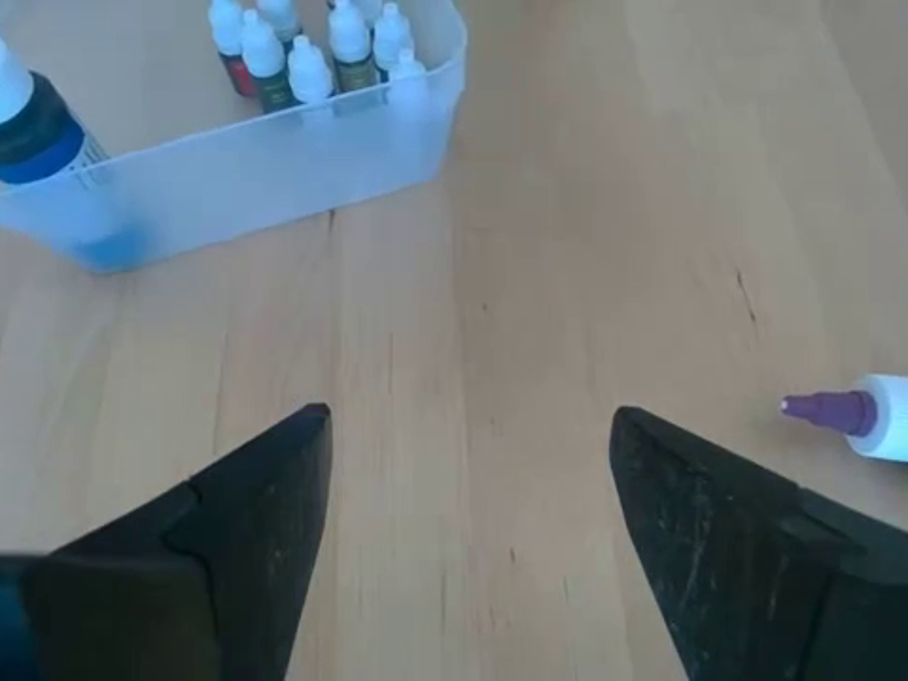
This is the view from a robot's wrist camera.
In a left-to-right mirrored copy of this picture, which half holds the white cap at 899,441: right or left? left
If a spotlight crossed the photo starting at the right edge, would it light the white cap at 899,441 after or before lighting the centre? before
